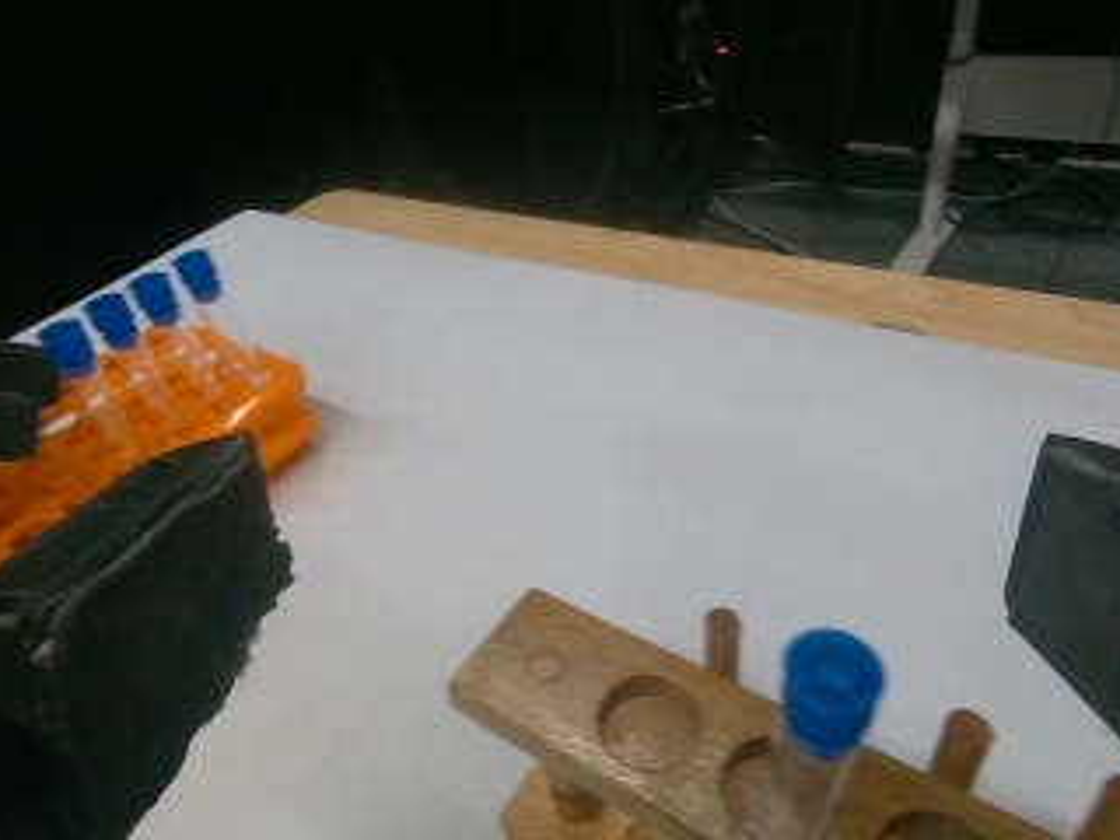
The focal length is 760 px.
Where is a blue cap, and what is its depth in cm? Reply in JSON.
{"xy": [834, 673], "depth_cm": 12.4}
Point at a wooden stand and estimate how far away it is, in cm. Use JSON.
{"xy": [645, 729], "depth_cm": 16.7}
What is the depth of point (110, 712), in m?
0.061
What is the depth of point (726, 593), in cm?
29.1
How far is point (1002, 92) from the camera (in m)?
1.445
